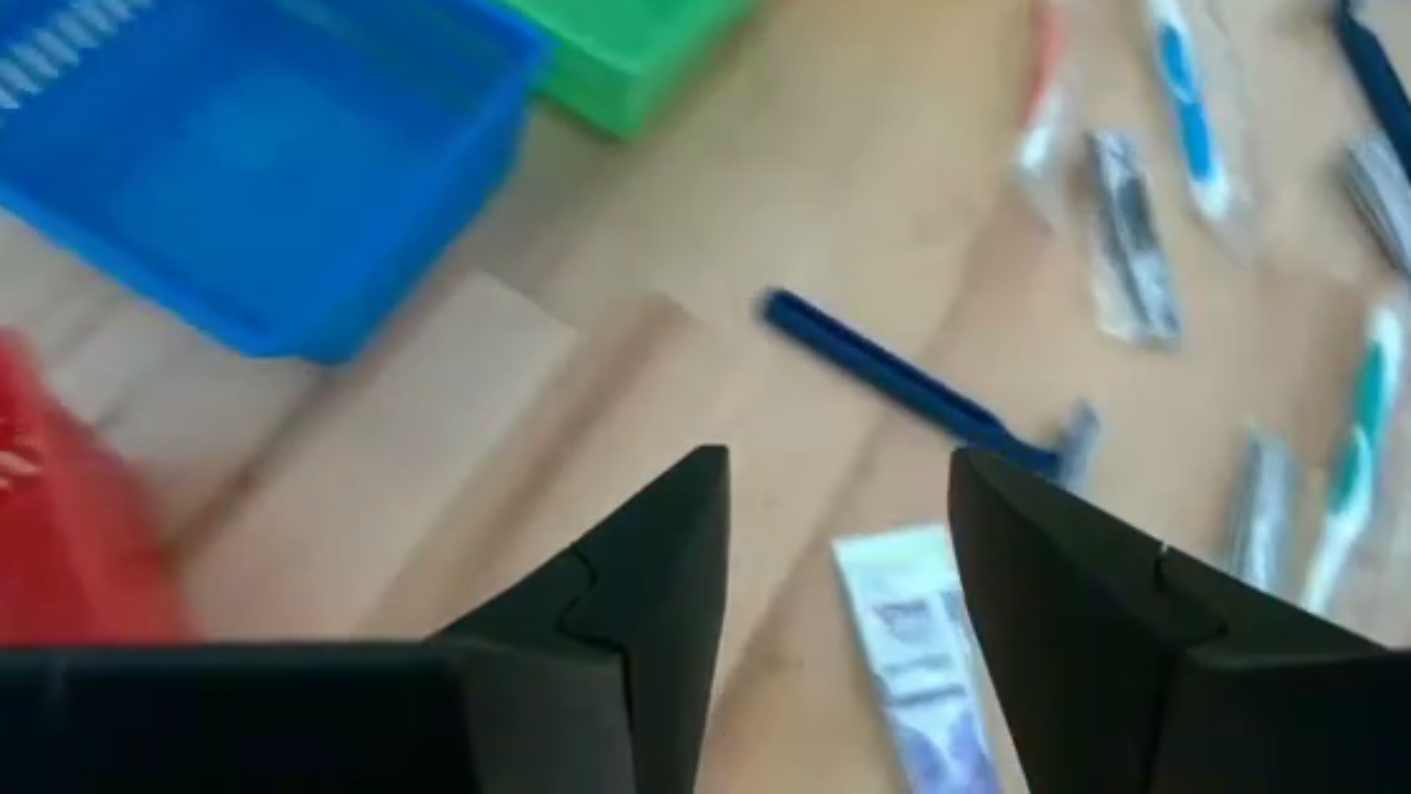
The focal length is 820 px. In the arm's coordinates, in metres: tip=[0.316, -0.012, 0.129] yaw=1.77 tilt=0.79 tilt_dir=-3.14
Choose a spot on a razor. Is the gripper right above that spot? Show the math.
Razor: pixel (928, 391)
Spot straight below the gripper: (714, 610)
Offset right in the image ≈ 0.066 m
Offset up in the image ≈ 0.067 m
Image right, in the arm's axes = (cos(yaw), sin(yaw)) = (cos(1.77), sin(1.77)) = (-0.198, 0.980)
Image up, in the arm's axes = (-sin(yaw), cos(yaw)) = (-0.980, -0.198)
Move = offset right · image right + offset up · image up = 0.066 · (-0.198, 0.980) + 0.067 · (-0.980, -0.198) = (-0.079, 0.051) m
Target = tip + move = (0.316, -0.012) + (-0.079, 0.051) = (0.237, 0.039) m
Distance to move = √((-0.079)² + 0.051²) = 0.094 m
Lined up (within 0.02 m)? 0.094 ≥ 0.02, so no
